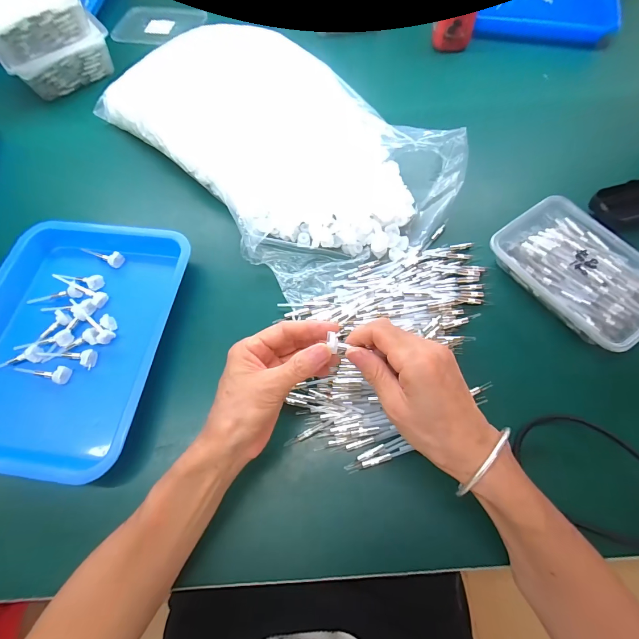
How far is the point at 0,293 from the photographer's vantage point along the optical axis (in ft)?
1.308

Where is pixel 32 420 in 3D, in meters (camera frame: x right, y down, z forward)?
(-0.339, 0.120, 0.400)

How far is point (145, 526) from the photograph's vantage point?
0.249 m

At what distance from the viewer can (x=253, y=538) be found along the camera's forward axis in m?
0.308

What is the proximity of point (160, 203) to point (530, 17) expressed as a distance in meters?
0.760

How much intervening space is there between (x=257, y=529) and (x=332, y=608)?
0.203m

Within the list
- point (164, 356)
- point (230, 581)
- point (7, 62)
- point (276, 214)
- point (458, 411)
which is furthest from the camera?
point (7, 62)

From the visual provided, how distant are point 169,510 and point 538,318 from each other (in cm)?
41.9

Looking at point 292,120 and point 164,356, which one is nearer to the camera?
point 164,356

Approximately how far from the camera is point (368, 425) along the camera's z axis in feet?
1.099

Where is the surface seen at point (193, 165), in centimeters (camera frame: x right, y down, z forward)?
(-16.9, -20.5, 45.2)

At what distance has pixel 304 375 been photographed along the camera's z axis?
26.7 cm

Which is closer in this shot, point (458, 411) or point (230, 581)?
point (458, 411)

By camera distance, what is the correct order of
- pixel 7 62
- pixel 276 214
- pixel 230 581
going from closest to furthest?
1. pixel 230 581
2. pixel 276 214
3. pixel 7 62

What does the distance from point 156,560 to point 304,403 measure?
6.66 inches

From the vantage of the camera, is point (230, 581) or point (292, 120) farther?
point (292, 120)

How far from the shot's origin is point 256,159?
46.4 cm

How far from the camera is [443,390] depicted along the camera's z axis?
0.232 metres

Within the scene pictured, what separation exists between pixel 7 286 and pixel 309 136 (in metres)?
0.423

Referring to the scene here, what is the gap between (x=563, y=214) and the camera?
40.4 cm

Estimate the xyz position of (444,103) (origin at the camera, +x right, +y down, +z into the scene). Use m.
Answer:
(0.228, -0.395, 0.619)

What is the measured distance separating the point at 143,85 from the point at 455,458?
1.957ft

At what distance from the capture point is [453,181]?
42.2 centimetres
